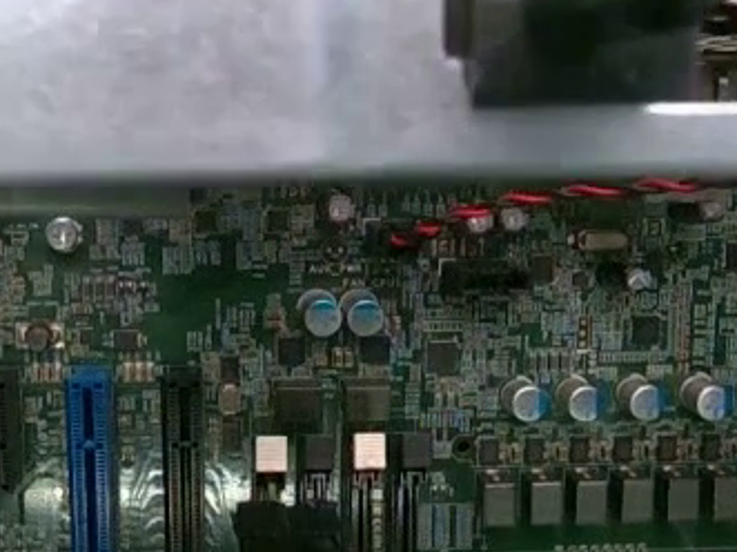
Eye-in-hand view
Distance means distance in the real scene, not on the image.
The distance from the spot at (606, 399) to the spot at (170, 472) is 100 millimeters.
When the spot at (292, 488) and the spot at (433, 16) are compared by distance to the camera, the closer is the spot at (433, 16).
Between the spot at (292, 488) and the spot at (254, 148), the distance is 167 millimeters.
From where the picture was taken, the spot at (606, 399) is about 209 millimeters away.
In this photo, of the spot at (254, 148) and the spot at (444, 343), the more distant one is the spot at (444, 343).
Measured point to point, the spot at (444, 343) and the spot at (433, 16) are 163 millimeters apart.
